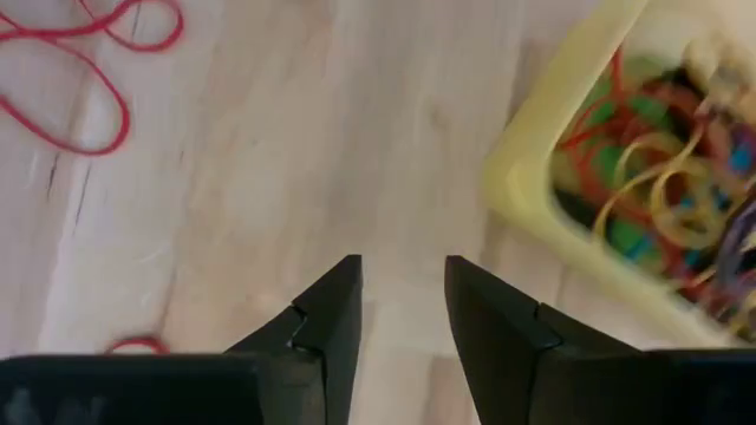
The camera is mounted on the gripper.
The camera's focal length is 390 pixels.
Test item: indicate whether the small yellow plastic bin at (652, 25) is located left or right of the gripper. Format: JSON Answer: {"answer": "right"}
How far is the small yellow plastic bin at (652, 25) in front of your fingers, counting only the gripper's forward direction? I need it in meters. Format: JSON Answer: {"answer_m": 0.12}
